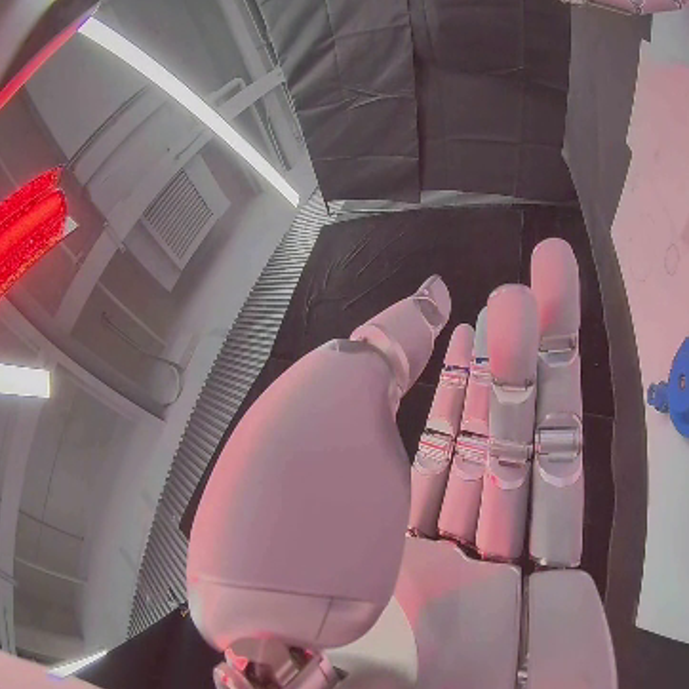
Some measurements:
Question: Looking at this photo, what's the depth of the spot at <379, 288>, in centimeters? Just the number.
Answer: 103.9

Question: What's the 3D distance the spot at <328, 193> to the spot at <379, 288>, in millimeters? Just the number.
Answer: 685

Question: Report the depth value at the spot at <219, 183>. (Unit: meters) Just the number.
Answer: 1.751

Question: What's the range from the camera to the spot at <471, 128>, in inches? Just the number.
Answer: 37.5

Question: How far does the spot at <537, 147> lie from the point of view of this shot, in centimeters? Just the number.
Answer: 85.6

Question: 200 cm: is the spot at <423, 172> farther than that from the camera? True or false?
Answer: false

